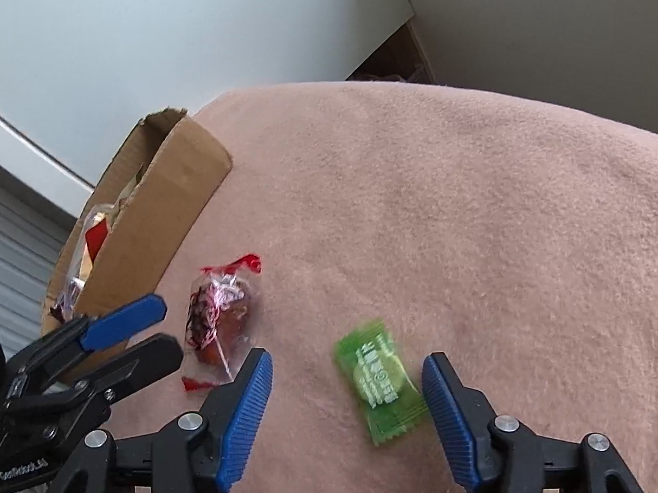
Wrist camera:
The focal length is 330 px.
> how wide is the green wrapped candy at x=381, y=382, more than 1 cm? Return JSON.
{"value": true}
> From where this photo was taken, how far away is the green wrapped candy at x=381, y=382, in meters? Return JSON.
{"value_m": 0.122}
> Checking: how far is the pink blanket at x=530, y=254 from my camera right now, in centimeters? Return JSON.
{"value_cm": 11.6}
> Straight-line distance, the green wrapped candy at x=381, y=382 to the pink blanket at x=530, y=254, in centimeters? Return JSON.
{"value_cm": 7.7}
